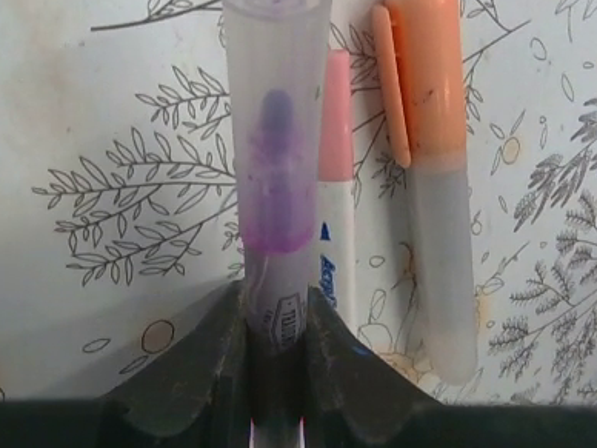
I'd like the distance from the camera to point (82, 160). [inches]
about 4.7 inches
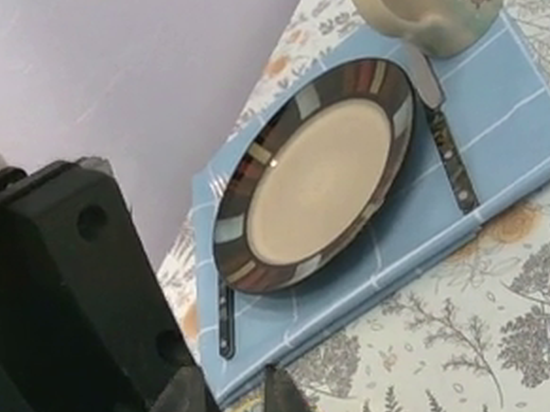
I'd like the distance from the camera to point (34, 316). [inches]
about 6.2 inches
